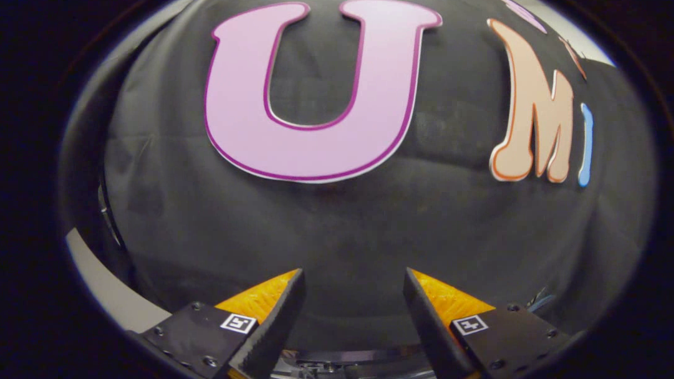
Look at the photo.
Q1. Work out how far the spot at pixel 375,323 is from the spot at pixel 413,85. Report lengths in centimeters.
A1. Straight line: 51.2 centimeters.

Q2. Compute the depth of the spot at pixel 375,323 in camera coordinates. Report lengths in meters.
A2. That's 0.363 meters.

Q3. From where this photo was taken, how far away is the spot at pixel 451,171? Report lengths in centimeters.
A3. Estimated at 23.7 centimeters.

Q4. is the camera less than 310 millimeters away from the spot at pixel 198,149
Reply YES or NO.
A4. YES

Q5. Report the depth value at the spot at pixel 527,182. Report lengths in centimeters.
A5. Roughly 24.1 centimeters from the viewpoint.

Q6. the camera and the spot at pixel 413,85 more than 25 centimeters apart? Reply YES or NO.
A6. NO

